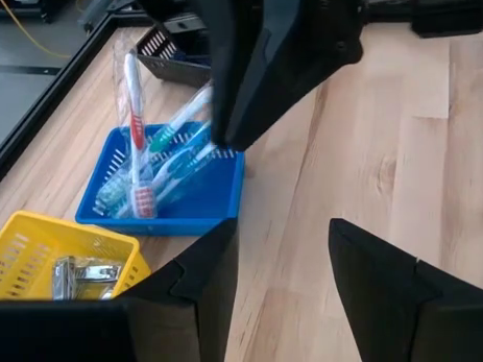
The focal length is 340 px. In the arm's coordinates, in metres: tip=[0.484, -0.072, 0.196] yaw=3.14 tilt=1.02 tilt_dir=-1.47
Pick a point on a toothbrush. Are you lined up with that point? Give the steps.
Toothbrush: at (142, 198)
Where the gripper would land, going straight down: (313, 354)
Error right in the picture ≈ -0.142 m
Error up in the picture ≈ 0.126 m
Picture right, in the arm's axes = (cos(yaw), sin(yaw)) = (cos(3.14), sin(3.14)) = (-1.000, 0.002)
Picture up, in the arm's axes = (-sin(yaw), cos(yaw)) = (-0.002, -1.000)
Move = error right · picture right + error up · picture up = -0.142 · (-1.000, 0.002) + 0.126 · (-0.002, -1.000) = (0.142, -0.126) m
Target = tip + move = (0.484, -0.072) + (0.142, -0.126) = (0.626, -0.198) m
Length of the move = √(0.142² + (-0.126)²) = 0.190 m
Lined up (within 0.02 m)? 0.190 ≥ 0.02, so no
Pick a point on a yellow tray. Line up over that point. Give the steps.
Yellow tray: at (38, 238)
Where the gripper would land, going straight down: (313, 354)
Error right in the picture ≈ -0.269 m
Error up in the picture ≈ 0.113 m
Picture right, in the arm's axes = (cos(yaw), sin(yaw)) = (cos(3.14), sin(3.14)) = (-1.000, 0.002)
Picture up, in the arm's axes = (-sin(yaw), cos(yaw)) = (-0.002, -1.000)
Move = error right · picture right + error up · picture up = -0.269 · (-1.000, 0.002) + 0.113 · (-0.002, -1.000) = (0.269, -0.114) m
Target = tip + move = (0.484, -0.072) + (0.269, -0.114) = (0.753, -0.186) m
Length of the move = √(0.269² + (-0.114)²) = 0.292 m
Lined up before moving (within 0.02 m)? 0.292 ≥ 0.02, so no
